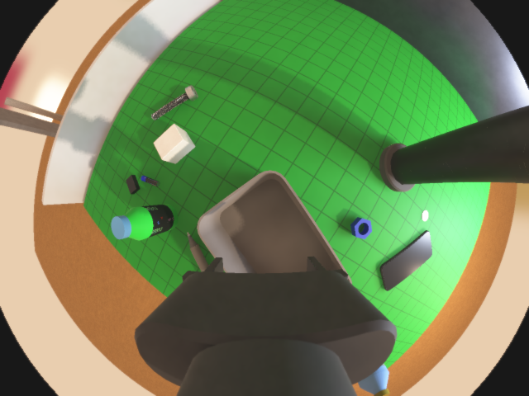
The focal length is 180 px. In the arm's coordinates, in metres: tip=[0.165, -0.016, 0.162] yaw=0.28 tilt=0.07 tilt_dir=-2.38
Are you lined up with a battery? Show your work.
Battery: at (150, 181)
Spot straight below the gripper: (269, 239)
Offset right in the image ≈ -0.219 m
Offset up in the image ≈ 0.099 m
Image right, in the arm's axes = (cos(yaw), sin(yaw)) = (cos(0.28), sin(0.28)) = (0.961, 0.276)
Image up, in the arm's axes = (-sin(yaw), cos(yaw)) = (-0.276, 0.961)
Move = offset right × image right + offset up × image up = -0.219 × (0.961, 0.276) + 0.099 × (-0.276, 0.961) = (-0.238, 0.035) m
Target = tip + move = (0.165, -0.016) + (-0.238, 0.035) = (-0.073, 0.019) m
Length of the move = √((-0.238)² + 0.035²) = 0.241 m
Lined up (within 0.02 m)? 0.241 ≥ 0.02, so no
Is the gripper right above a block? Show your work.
Block: at (173, 144)
Spot straight below the gripper: (269, 239)
Offset right in the image ≈ -0.145 m
Offset up in the image ≈ 0.152 m
Image right, in the arm's axes = (cos(yaw), sin(yaw)) = (cos(0.28), sin(0.28)) = (0.961, 0.276)
Image up, in the arm's axes = (-sin(yaw), cos(yaw)) = (-0.276, 0.961)
Move = offset right × image right + offset up × image up = -0.145 × (0.961, 0.276) + 0.152 × (-0.276, 0.961) = (-0.181, 0.106) m
Target = tip + move = (0.165, -0.016) + (-0.181, 0.106) = (-0.016, 0.090) m
Length of the move = √((-0.181)² + 0.106²) = 0.210 m
Lined up (within 0.02 m)? 0.210 ≥ 0.02, so no
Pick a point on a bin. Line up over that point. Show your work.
Bin: at (265, 229)
Spot straight below the gripper: (269, 239)
Offset right in the image ≈ -0.005 m
Offset up in the image ≈ 0.016 m
Image right, in the arm's axes = (cos(yaw), sin(yaw)) = (cos(0.28), sin(0.28)) = (0.961, 0.276)
Image up, in the arm's axes = (-sin(yaw), cos(yaw)) = (-0.276, 0.961)
Move = offset right × image right + offset up × image up = -0.005 × (0.961, 0.276) + 0.016 × (-0.276, 0.961) = (-0.009, 0.014) m
Target = tip + move = (0.165, -0.016) + (-0.009, 0.014) = (0.156, -0.002) m
Length of the move = √((-0.009)² + 0.014²) = 0.017 m
Already lined up (within 0.02 m)? 0.017 < 0.02, so yes
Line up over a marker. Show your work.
Marker: at (197, 253)
Spot straight below the gripper: (269, 239)
Offset right in the image ≈ -0.119 m
Offset up in the image ≈ -0.027 m
Image right, in the arm's axes = (cos(yaw), sin(yaw)) = (cos(0.28), sin(0.28)) = (0.961, 0.276)
Image up, in the arm's axes = (-sin(yaw), cos(yaw)) = (-0.276, 0.961)
Move = offset right × image right + offset up × image up = -0.119 × (0.961, 0.276) + (-0.027) × (-0.276, 0.961) = (-0.107, -0.059) m
Target = tip + move = (0.165, -0.016) + (-0.107, -0.059) = (0.058, -0.075) m
Length of the move = √((-0.107)² + (-0.059)²) = 0.122 m
Already lined up (within 0.02 m)? 0.122 ≥ 0.02, so no
